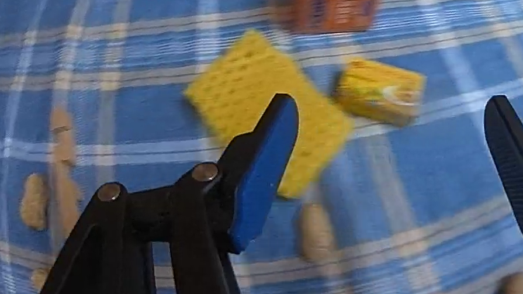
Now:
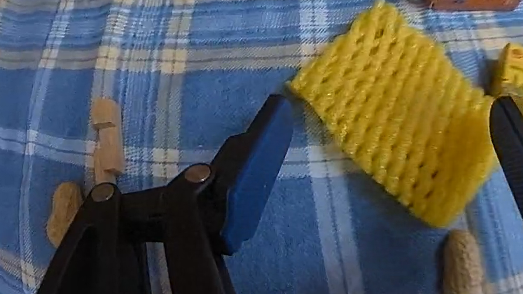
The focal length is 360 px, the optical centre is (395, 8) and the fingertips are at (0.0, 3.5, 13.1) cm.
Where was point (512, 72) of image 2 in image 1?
[349, 80]
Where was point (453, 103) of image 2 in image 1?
[299, 104]
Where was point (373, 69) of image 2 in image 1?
[243, 81]
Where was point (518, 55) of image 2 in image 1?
[358, 66]
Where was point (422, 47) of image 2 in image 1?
[281, 63]
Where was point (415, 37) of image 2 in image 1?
[276, 56]
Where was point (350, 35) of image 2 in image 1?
[226, 57]
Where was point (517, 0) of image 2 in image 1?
[369, 21]
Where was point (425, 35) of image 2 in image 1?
[287, 55]
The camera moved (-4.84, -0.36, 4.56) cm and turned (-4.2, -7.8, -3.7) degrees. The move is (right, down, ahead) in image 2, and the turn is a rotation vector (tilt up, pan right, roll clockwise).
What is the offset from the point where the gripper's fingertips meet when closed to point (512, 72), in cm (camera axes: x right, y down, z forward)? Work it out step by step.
Match in image 1: (349, 80)
Lens distortion: small
With the camera's turn undone = (349, 80) rotated by (4.2, 7.8, 3.7) degrees = (395, 51)
Disparity in x = 395 - 512 = -117 px
Pixels from centre = 395 - 395 = 0 px
Depth = (focal length * move right - pixels from centre * move ahead) / disparity = (360 * (-4.84) - 0 * 4.56) / (-117) = (-1742.4 - 0) / (-117) = -1742.4 / (-117) = 14.9 cm
Right of the camera ~ 5.1 cm
Down from the camera ~ 2.8 cm
Offset = (right, down, depth) - fingertips = (5.1, 2.8, 14.9) - (0.0, 3.5, 13.1) = (5.1, -0.7, 1.8) cm
Between the fingers? no
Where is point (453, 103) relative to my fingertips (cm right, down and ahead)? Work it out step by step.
Match in image 1: (299, 104)
Lens distortion: small
With the camera's turn undone = (299, 104) rotated by (4.2, 7.8, 3.7) degrees = (346, 69)
Disparity in x = 346 - 453 = -107 px
Pixels from centre = 346 - 395 = -49 px
Depth = (focal length * move right - pixels from centre * move ahead) / disparity = (360 * (-4.84) - (-49) * 4.56) / (-107) = (-1742.4 - (-223.44)) / (-107) = -1518.96 / (-107) = 14.2 cm
Right of the camera ~ 2.4 cm
Down from the camera ~ 3.9 cm
Offset = (right, down, depth) - fingertips = (2.4, 3.9, 14.2) - (0.0, 3.5, 13.1) = (2.4, 0.4, 1.1) cm
Between the fingers? maybe
